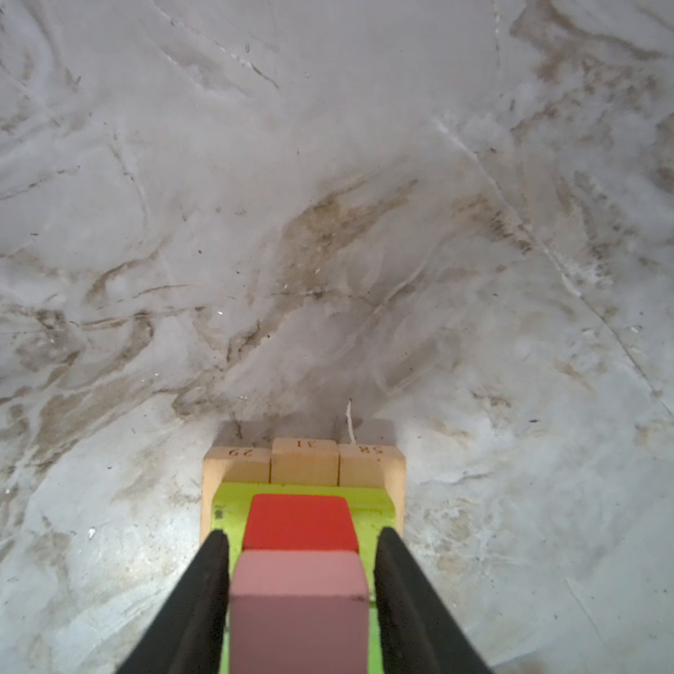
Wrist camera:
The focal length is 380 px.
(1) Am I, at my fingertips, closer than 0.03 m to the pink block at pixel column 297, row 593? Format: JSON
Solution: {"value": true}
